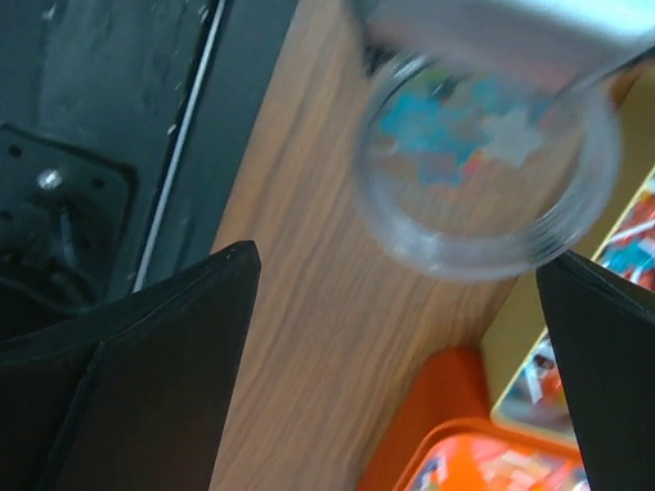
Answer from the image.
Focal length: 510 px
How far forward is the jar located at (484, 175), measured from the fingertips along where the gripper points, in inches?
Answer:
3.4 inches
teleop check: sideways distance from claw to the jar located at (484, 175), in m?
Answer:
0.044 meters to the right
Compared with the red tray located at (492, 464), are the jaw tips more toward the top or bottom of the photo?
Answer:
top
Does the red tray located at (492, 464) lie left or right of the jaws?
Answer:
right
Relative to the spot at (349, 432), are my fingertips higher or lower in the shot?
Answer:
higher
